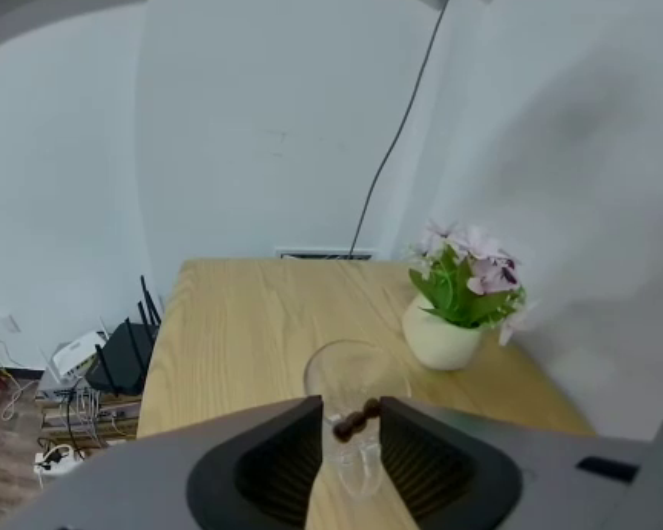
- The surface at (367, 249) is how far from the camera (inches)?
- Approximately 27.4 in.
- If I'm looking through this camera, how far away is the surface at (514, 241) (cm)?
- Around 40.6 cm.
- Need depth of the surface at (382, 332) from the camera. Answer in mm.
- Maybe 350 mm.
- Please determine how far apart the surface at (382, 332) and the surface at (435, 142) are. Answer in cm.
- I'd say 50.5 cm.
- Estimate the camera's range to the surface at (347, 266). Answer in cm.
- The surface at (347, 266) sits about 50.8 cm away.
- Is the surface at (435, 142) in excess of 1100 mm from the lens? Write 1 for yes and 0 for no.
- 0
